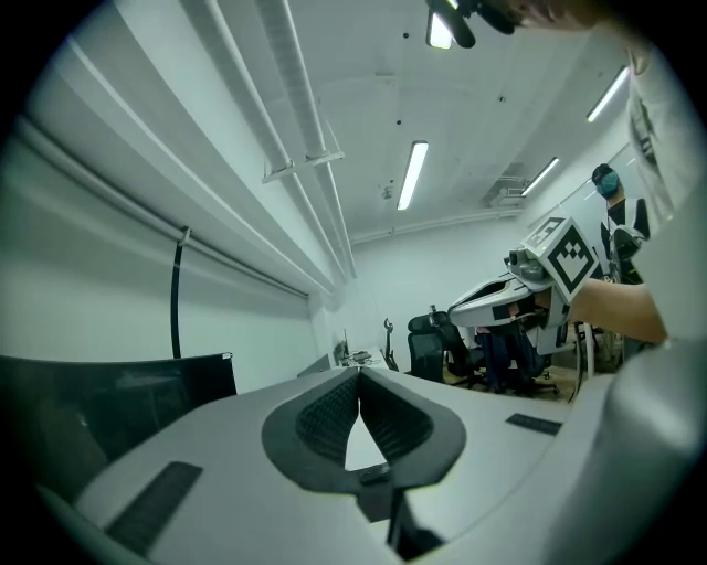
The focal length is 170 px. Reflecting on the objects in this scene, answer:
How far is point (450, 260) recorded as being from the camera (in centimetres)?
324.0

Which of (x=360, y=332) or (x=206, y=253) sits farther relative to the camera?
(x=360, y=332)

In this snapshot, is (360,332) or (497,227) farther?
(497,227)

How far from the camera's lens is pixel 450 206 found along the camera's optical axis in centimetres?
340.4

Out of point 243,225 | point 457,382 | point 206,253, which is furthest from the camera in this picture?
point 457,382

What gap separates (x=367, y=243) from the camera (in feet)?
11.347

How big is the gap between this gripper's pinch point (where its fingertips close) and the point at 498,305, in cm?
17.3

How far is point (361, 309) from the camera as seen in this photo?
312.9cm

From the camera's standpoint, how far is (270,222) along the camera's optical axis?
1.054m

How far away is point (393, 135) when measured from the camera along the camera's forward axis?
1.754 metres

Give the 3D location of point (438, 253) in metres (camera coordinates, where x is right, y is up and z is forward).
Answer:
(1.734, 0.670, 3.301)

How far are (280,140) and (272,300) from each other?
3.951 feet

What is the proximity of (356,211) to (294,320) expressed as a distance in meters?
2.362

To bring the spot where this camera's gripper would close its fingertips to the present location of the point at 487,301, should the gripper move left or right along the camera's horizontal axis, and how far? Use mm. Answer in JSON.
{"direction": "right", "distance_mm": 154}

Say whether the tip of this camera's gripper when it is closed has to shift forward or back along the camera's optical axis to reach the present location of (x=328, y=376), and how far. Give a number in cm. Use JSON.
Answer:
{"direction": "back", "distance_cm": 2.2}

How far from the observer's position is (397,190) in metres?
2.769

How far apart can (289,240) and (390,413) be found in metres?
1.450

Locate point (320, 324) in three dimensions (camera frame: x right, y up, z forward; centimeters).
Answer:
(-48.0, -55.1, 221.4)

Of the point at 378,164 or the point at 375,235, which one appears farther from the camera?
the point at 375,235

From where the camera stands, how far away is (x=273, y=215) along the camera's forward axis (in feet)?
3.392

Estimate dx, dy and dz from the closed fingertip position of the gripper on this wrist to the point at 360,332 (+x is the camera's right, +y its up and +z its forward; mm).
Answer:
(76, -833, 2894)

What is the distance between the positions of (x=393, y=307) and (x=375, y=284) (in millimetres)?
576

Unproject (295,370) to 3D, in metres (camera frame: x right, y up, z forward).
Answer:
(-0.559, -0.792, 1.395)

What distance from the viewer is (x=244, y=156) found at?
710 mm

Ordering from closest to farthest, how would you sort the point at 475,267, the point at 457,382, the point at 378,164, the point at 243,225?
1. the point at 243,225
2. the point at 457,382
3. the point at 378,164
4. the point at 475,267

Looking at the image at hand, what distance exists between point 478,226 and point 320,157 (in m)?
4.259

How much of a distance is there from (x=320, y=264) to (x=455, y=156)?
2870 millimetres
